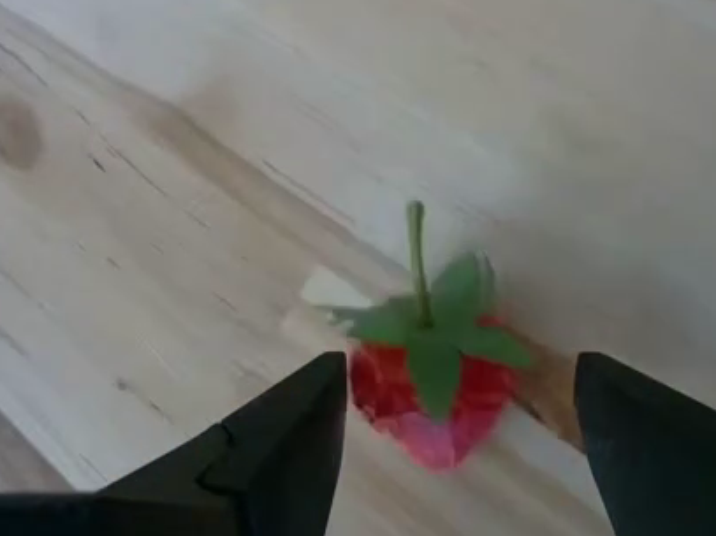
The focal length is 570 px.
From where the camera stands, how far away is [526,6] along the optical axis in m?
0.129

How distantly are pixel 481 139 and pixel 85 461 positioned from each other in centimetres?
13.3

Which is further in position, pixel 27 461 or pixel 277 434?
pixel 27 461

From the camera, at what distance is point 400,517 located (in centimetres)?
12.5

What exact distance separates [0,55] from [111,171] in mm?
61

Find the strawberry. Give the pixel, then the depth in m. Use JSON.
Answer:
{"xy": [433, 383], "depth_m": 0.114}

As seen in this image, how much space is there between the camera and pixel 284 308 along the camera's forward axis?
0.143 meters

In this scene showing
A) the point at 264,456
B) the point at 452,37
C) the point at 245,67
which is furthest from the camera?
the point at 245,67

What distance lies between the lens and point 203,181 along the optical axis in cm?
15.7

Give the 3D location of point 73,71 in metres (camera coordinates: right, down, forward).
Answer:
(-0.083, -0.058, 0.179)

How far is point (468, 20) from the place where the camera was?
13.4 centimetres

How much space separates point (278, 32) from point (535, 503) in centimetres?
13.1

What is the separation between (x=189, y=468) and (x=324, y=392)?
0.026 meters

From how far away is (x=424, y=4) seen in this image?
139 mm

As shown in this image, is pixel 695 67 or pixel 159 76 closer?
pixel 695 67

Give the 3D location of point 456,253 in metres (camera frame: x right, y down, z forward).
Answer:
(0.023, -0.003, 0.128)

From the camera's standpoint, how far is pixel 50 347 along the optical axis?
169 millimetres

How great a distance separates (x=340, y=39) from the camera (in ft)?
0.481
